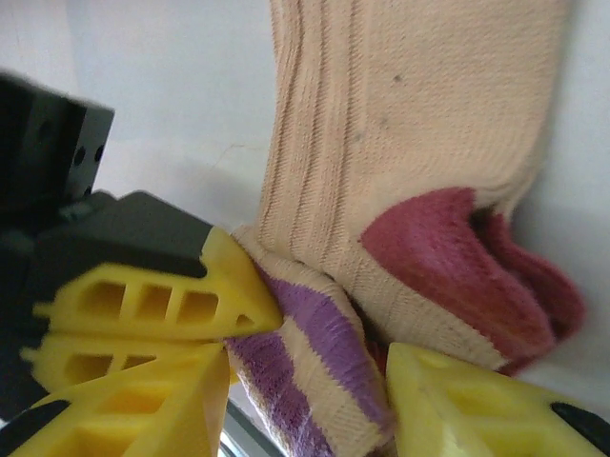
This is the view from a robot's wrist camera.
| distant one of the spot at x=484, y=187, the spot at x=266, y=207 | spot at x=266, y=207 |
| the spot at x=263, y=151 z-depth (centimeters) | 14.5 |
| the spot at x=117, y=168/the spot at x=298, y=397 closer to camera | spot at x=298, y=397 |
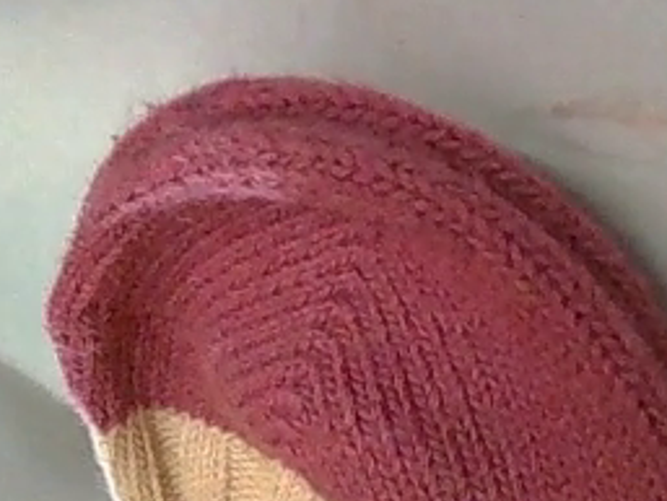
| distant one of the spot at x=131, y=452, the spot at x=517, y=73 | spot at x=131, y=452 |
| the spot at x=260, y=398 z-depth (centimeters) | 9.6 |
| the spot at x=621, y=382/the spot at x=190, y=494 closer to camera | spot at x=621, y=382 |
